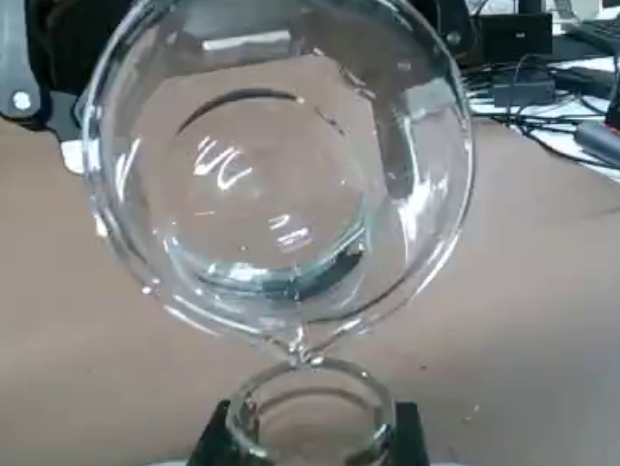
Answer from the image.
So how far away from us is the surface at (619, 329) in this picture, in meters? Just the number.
0.408
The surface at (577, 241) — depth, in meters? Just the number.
0.513
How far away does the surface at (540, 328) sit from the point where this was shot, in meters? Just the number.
0.422
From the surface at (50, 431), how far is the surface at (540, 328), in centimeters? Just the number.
32.4
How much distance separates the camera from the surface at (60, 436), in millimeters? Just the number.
394
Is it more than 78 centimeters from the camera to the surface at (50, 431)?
No
